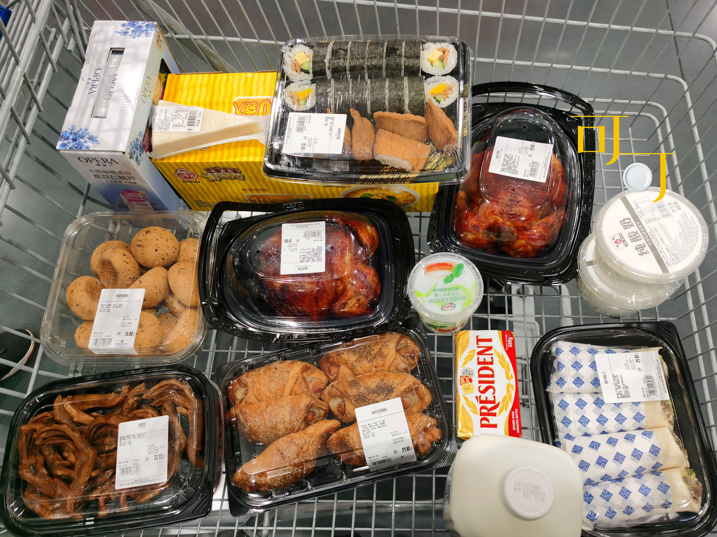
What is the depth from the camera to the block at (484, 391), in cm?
74.5
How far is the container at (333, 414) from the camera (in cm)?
74.3
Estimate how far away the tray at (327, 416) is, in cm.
74.3
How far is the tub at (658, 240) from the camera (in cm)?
73.4
